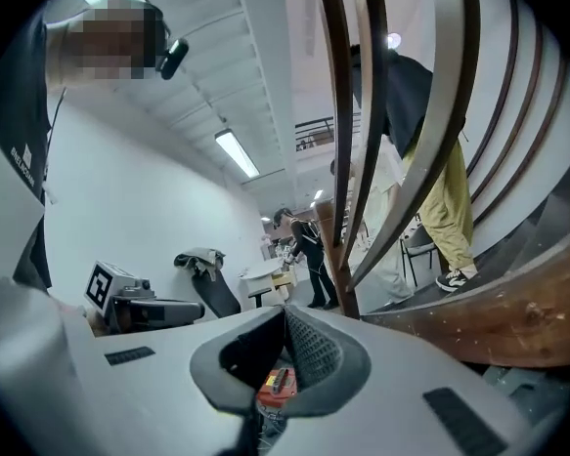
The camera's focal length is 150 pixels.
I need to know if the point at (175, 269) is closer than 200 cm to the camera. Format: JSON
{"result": true}

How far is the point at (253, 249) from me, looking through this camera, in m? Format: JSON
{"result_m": 3.01}

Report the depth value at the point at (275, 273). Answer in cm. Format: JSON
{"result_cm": 197}

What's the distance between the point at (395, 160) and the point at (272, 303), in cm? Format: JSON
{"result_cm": 418}

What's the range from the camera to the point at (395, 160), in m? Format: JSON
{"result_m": 3.04}

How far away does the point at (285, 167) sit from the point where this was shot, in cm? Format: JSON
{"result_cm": 314}

